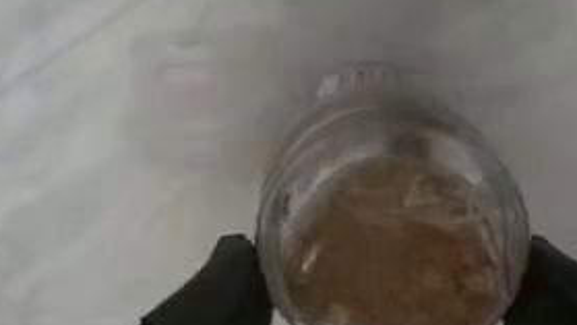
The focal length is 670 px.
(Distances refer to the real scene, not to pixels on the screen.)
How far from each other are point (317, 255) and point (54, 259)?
8.8cm

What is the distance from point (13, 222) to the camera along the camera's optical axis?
14.8 cm

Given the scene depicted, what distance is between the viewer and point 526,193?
13.9 centimetres

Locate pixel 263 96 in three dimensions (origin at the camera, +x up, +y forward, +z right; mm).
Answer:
(13, 137, -5)

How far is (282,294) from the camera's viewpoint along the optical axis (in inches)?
3.30

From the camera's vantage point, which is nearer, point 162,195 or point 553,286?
point 553,286

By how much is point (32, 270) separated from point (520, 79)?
0.112 m

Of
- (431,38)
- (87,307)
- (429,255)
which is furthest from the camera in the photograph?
(87,307)

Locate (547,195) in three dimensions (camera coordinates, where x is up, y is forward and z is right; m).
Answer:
(-0.007, 0.139, 0.055)

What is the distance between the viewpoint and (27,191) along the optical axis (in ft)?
0.479

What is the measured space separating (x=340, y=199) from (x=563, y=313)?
3.0 cm

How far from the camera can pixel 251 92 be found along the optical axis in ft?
0.448

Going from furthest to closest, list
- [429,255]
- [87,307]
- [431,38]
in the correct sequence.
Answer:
[87,307] > [431,38] > [429,255]

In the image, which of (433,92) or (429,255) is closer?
(429,255)

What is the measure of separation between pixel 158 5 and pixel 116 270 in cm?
5.8

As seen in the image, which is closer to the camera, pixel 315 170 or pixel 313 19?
pixel 315 170

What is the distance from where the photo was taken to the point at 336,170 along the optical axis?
3.24 inches

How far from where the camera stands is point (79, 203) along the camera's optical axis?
0.146 m

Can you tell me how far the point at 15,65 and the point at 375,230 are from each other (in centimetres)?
9.2

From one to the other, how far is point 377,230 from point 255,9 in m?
0.066

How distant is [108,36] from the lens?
135mm

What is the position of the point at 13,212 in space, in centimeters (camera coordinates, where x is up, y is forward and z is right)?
(-1.1, 14.8, -5.9)

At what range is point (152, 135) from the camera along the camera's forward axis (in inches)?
5.54
